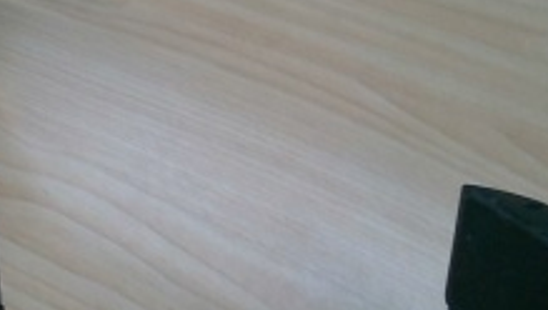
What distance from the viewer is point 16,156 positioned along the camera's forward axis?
0.743ft

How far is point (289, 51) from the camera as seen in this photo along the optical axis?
0.270m

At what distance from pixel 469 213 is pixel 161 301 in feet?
0.424

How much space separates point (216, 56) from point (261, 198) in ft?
0.269

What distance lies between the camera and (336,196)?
0.739 feet

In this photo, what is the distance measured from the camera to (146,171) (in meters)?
0.226

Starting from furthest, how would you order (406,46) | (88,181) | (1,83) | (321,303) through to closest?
(406,46) → (1,83) → (88,181) → (321,303)

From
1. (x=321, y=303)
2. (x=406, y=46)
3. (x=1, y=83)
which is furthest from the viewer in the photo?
(x=406, y=46)

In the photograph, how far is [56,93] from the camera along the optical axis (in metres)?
0.248

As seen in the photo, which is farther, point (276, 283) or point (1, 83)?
point (1, 83)

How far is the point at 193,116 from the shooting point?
0.244 m

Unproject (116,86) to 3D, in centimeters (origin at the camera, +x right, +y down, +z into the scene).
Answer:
(-7.5, -3.3, 25.2)

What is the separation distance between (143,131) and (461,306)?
16.8cm

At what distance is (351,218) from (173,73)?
0.353 feet

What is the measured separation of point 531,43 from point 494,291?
21.7 cm

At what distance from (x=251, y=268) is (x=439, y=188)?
3.24 inches

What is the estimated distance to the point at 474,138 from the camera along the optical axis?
0.246m

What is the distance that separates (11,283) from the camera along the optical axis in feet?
0.637

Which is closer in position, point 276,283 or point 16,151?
point 276,283

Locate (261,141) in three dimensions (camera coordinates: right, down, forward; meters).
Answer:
(-0.006, -0.006, 0.239)

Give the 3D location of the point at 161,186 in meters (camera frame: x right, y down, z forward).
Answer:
(-0.047, 0.013, 0.222)

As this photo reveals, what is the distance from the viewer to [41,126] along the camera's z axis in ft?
0.776

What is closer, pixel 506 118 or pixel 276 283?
pixel 276 283
